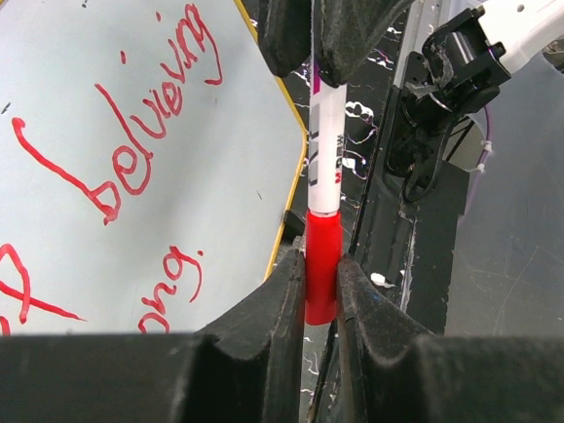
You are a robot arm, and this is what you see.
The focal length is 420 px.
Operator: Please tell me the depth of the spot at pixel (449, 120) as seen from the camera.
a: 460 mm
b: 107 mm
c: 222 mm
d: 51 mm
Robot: a
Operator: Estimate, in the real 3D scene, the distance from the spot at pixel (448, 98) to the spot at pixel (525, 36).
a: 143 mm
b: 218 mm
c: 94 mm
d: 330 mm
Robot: c
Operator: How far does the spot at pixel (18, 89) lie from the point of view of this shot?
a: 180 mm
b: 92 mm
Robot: a
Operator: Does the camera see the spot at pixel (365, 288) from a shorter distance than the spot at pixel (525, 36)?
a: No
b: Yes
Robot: b
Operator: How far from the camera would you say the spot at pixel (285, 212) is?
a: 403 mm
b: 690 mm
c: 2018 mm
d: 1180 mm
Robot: a
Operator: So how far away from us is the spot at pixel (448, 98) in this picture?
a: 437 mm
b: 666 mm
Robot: a
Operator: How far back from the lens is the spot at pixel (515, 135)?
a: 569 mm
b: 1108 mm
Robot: a
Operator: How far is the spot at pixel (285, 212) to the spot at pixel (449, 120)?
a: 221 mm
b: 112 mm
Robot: a
